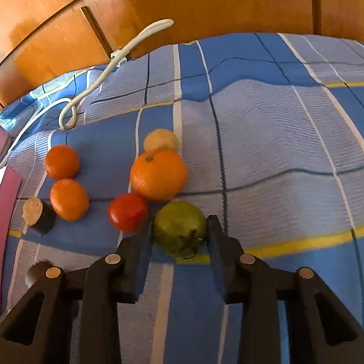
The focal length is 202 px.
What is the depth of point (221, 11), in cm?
25.2
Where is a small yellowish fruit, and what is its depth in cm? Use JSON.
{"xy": [160, 141], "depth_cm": 15.9}
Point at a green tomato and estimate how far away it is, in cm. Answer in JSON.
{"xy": [180, 227], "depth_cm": 10.4}
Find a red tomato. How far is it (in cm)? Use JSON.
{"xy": [128, 212], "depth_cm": 13.1}
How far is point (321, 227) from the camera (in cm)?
9.9
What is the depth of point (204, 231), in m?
0.108
